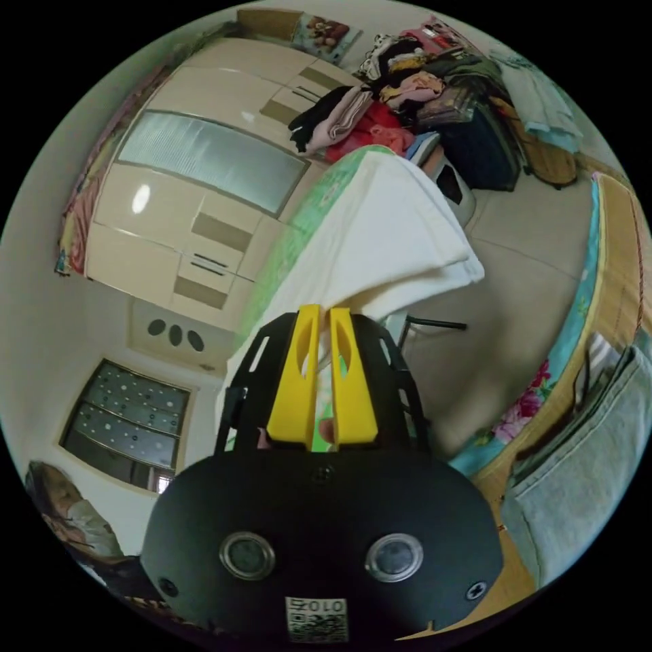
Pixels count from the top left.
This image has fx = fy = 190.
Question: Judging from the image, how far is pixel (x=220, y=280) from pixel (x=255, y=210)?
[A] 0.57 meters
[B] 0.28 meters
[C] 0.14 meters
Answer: [A]

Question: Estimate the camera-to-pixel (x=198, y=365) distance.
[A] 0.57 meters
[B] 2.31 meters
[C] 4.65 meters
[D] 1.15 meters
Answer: [B]

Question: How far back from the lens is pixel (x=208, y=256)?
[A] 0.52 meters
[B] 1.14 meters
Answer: [B]

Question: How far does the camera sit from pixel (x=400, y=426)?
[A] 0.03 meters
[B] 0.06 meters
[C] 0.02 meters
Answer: [B]

